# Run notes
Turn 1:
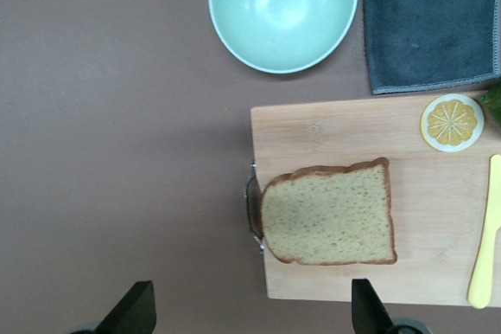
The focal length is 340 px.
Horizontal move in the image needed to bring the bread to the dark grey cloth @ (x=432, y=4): right.
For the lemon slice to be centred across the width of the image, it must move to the left.
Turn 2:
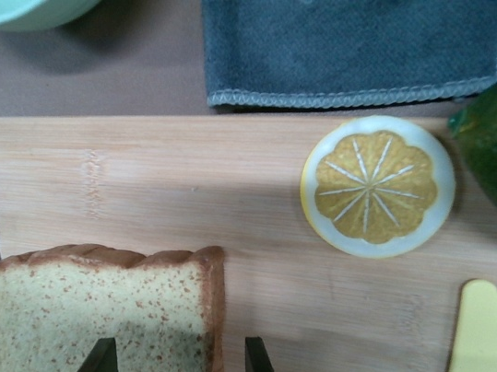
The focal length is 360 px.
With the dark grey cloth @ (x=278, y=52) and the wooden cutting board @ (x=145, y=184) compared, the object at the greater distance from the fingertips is the dark grey cloth.
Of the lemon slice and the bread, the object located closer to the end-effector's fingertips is the bread.
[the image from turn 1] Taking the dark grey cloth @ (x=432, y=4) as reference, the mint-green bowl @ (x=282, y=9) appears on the left side in the photo.
